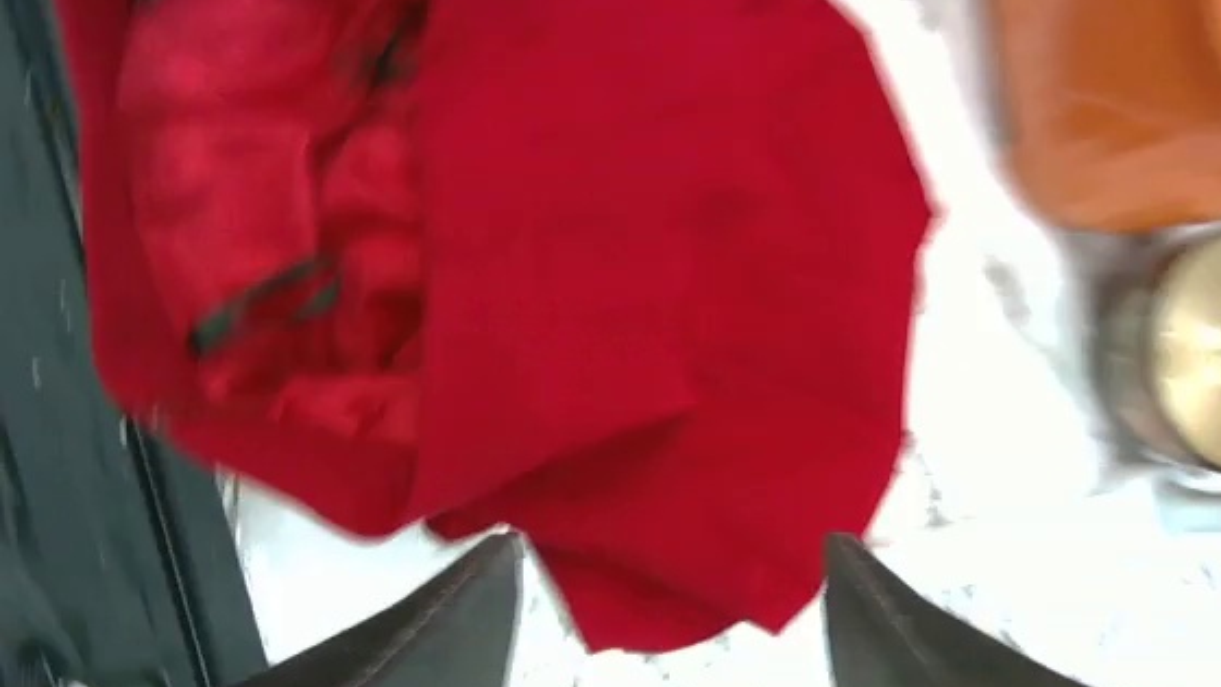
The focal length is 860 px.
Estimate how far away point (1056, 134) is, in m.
0.414
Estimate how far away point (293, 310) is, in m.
0.311
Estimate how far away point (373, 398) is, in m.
0.302
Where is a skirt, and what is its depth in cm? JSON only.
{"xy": [589, 240], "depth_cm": 31.1}
